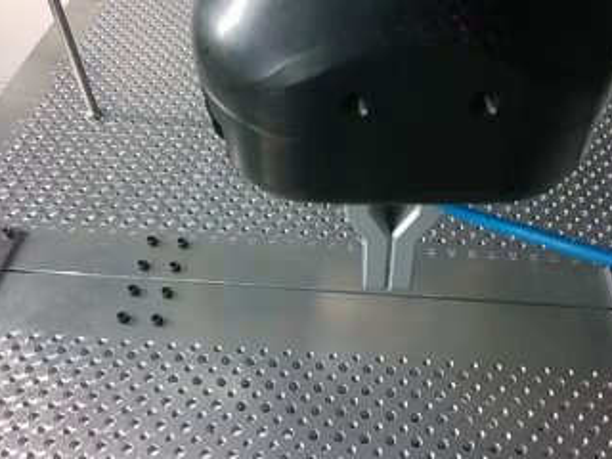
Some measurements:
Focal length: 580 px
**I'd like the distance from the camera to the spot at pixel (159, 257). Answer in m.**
0.575

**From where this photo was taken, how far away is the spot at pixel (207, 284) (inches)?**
21.8

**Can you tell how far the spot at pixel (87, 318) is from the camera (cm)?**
53.0

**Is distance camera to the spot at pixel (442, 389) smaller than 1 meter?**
Yes

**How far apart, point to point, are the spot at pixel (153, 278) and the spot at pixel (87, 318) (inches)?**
2.6

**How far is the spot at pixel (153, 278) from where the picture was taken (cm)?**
55.8

